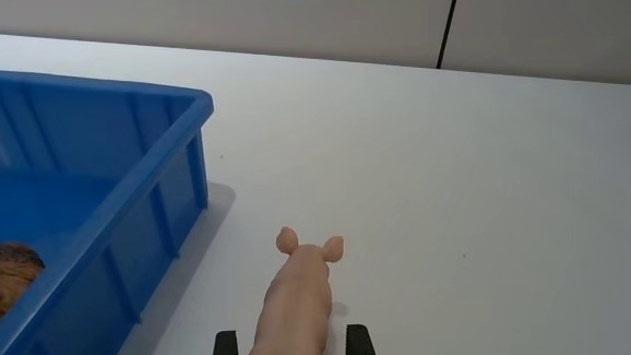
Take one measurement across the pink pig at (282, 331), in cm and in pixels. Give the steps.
Actual span: about 2.7 cm
Edge pixels: (256, 327), (327, 338)
Span in pixels = sqrt((327 - 256)^2 + (338 - 327)^2) = 72 px
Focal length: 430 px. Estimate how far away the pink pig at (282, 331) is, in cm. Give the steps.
Depth = focal length * actual span / span in pixels = 430 * 2.7 / 72 = 16.1 cm
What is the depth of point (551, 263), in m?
0.25
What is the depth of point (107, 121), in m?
0.27
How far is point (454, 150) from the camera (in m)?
0.34
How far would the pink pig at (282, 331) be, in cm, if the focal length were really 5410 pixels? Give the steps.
Depth = focal length * actual span / span in pixels = 5410 * 2.7 / 72 = 202.9 cm
